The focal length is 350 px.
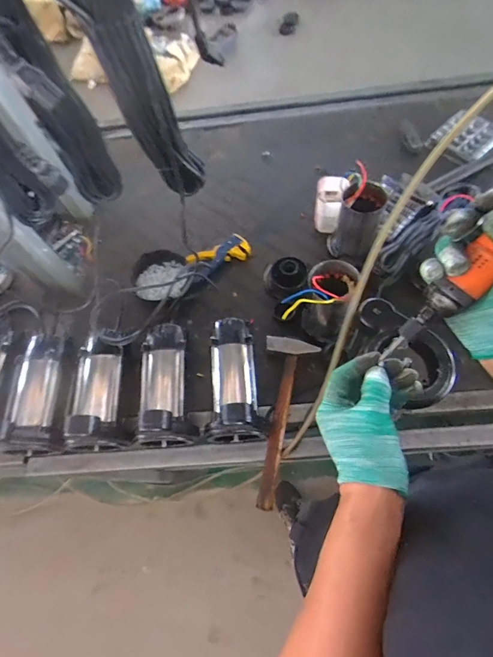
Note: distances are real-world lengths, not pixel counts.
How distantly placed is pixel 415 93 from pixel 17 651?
89.99 inches

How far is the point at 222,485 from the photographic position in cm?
128.8

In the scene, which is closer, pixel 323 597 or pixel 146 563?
pixel 323 597

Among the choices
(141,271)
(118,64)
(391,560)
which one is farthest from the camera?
(141,271)

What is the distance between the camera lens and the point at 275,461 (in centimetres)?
62.7

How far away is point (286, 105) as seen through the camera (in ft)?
3.513

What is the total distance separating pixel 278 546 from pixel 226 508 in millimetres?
233

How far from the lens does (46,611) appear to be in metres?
1.258

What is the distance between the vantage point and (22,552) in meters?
1.318

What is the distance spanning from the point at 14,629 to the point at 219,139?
1854mm

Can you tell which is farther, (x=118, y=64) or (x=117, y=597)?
(x=117, y=597)

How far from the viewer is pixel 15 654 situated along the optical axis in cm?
121.1

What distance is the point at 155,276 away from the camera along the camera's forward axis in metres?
0.856

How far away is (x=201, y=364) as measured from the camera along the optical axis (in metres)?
0.752

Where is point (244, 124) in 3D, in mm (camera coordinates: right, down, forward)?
(-7, -658, 1113)

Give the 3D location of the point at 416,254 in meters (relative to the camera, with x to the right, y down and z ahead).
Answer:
(0.385, -0.168, 0.782)

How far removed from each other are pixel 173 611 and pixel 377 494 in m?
1.286

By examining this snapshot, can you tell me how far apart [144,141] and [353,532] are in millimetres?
489

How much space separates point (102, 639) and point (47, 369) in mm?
1132

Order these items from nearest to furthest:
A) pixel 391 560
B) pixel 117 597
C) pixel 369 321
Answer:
pixel 391 560
pixel 369 321
pixel 117 597

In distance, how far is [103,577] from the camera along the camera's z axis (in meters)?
1.288

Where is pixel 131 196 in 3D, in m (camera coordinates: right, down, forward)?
(-0.294, -0.339, 0.885)

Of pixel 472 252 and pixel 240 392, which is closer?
pixel 472 252
